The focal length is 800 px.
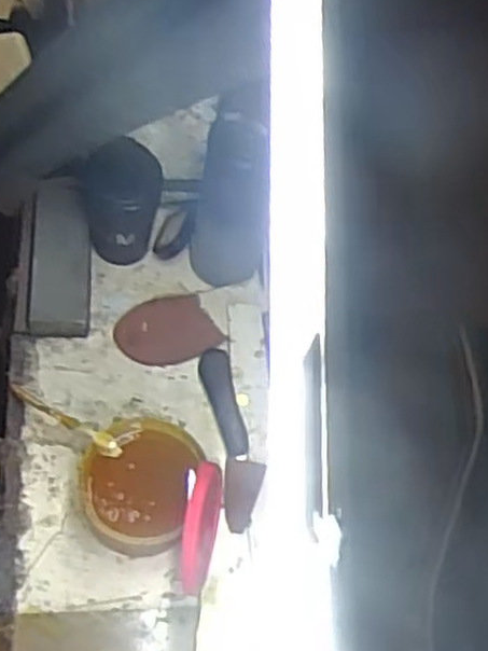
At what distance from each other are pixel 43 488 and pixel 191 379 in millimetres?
202

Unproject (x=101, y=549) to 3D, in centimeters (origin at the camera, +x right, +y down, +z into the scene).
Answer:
(-14.2, 22.4, 78.2)

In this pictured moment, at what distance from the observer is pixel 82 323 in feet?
2.903

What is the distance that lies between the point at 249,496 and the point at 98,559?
0.544 feet

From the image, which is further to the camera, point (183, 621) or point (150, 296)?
point (150, 296)

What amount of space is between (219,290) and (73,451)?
0.259 meters

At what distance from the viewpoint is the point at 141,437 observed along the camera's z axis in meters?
0.774

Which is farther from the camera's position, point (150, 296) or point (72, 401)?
point (150, 296)

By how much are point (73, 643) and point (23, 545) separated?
0.108 metres

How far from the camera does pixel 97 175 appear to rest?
87.8 cm

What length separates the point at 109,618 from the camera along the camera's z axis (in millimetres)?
745

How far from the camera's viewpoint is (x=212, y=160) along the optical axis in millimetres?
802

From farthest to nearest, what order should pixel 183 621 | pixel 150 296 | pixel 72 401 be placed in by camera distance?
pixel 150 296
pixel 72 401
pixel 183 621

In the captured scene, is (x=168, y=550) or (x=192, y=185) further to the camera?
(x=192, y=185)

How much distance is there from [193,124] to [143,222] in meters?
0.294

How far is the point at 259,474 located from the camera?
0.831 m

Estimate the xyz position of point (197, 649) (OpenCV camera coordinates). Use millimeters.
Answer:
(-44, 306, 736)

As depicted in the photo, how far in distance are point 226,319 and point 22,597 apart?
14.92 inches

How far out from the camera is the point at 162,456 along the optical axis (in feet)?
2.517

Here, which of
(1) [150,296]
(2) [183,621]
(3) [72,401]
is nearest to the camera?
(2) [183,621]

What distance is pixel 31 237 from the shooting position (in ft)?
3.062

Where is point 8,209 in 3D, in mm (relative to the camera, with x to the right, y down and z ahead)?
(-289, -141, 982)

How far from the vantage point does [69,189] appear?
93.4 centimetres
